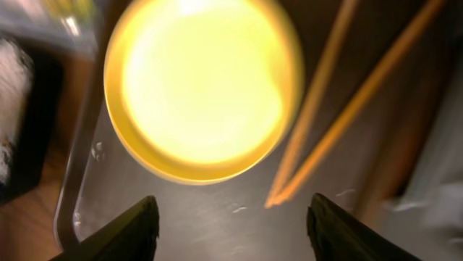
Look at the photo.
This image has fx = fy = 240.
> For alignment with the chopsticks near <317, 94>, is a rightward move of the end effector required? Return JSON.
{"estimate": true}
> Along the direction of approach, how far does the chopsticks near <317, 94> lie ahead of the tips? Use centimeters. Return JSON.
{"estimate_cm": 13.4}
